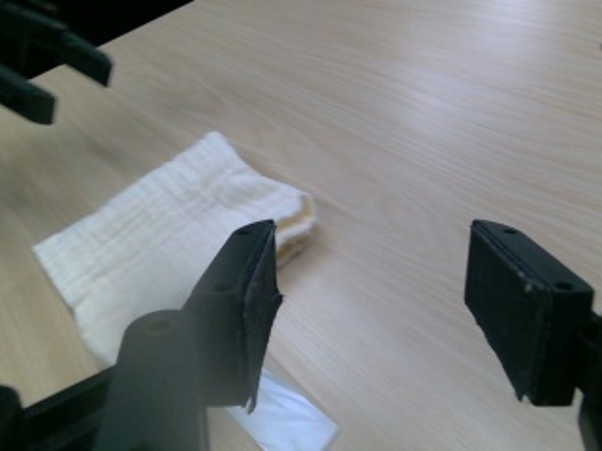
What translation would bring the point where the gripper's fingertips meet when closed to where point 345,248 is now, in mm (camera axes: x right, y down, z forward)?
(9, 8, 141)

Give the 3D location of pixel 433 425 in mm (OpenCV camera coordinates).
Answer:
(59, 89, 176)

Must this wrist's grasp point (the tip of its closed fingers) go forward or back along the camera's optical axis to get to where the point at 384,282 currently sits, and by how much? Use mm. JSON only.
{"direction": "forward", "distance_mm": 119}

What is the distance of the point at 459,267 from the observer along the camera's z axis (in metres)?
0.23

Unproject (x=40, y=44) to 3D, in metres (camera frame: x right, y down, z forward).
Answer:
(-0.188, -0.132, 0.312)

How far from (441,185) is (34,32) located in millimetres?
308

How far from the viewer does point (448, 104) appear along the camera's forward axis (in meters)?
0.33

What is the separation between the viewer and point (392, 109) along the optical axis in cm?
33.7

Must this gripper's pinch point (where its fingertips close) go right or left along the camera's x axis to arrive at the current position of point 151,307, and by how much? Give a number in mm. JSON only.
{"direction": "left", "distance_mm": 108}

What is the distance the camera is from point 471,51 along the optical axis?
37.2cm

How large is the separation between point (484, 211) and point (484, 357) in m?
0.10

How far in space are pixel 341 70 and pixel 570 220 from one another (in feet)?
0.84

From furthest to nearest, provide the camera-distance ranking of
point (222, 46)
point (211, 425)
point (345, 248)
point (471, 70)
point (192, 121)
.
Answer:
point (222, 46) > point (192, 121) > point (471, 70) > point (345, 248) > point (211, 425)

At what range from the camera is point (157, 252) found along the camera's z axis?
0.28 meters

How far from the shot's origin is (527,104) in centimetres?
30.5

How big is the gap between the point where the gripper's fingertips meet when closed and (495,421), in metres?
0.12

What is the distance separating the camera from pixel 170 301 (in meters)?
0.26

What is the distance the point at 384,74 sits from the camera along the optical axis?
1.235ft

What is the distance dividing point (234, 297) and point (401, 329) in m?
0.16

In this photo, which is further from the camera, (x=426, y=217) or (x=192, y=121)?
(x=192, y=121)

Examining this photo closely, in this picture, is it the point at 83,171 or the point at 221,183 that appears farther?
the point at 83,171

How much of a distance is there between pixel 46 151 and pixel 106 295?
0.22m

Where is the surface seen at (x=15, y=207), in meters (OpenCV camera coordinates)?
(-0.235, -0.015, 0.359)

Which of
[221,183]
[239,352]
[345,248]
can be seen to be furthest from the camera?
[221,183]

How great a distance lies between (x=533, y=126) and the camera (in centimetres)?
28.7

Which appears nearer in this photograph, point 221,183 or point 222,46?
point 221,183

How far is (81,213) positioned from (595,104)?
1.326 feet
